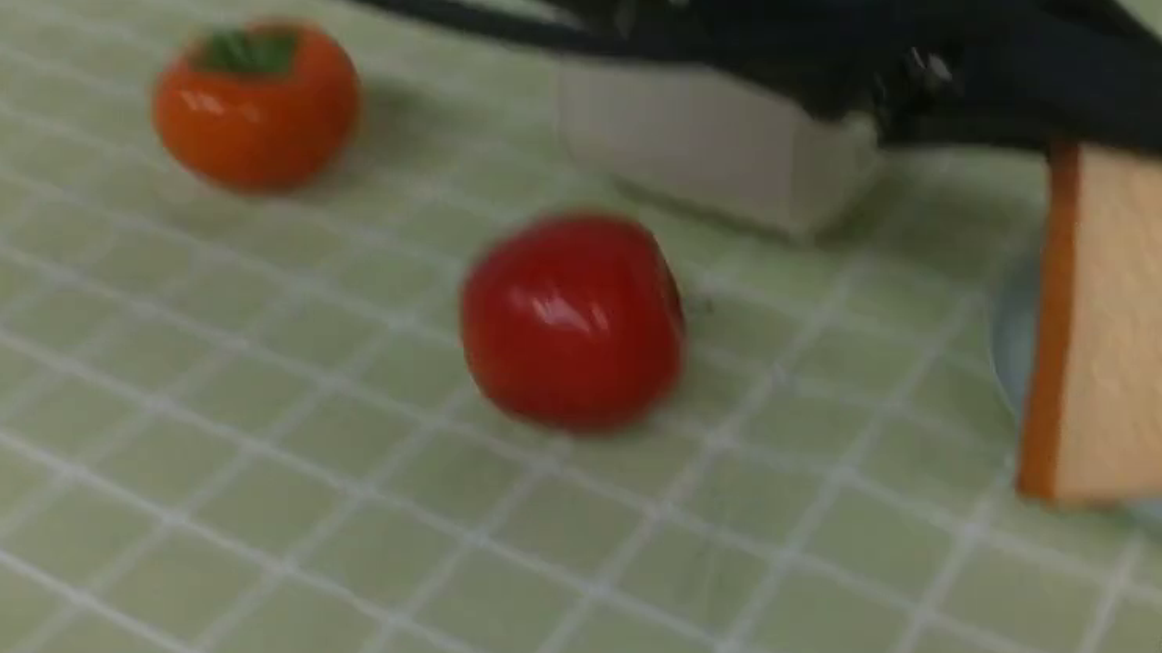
Depth reading at the orange persimmon near <257, 99> (centimeters)? Round it. Number only. 59
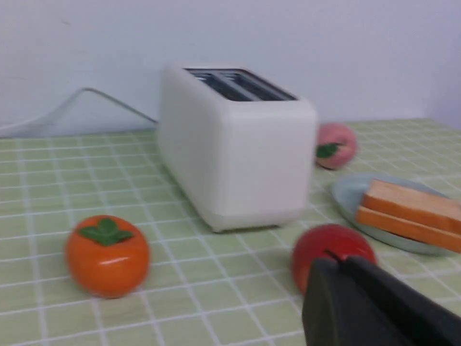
Depth reading at the red apple near <331, 237> (centimeters)? Round it. Number only. 41
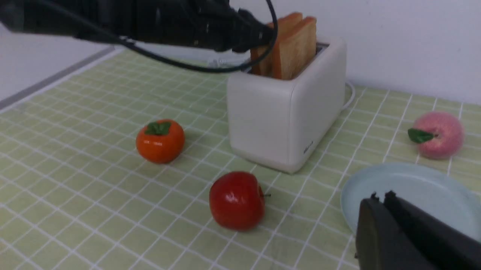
Depth reading at the plate (centimeters)? Round it. Number only. 53
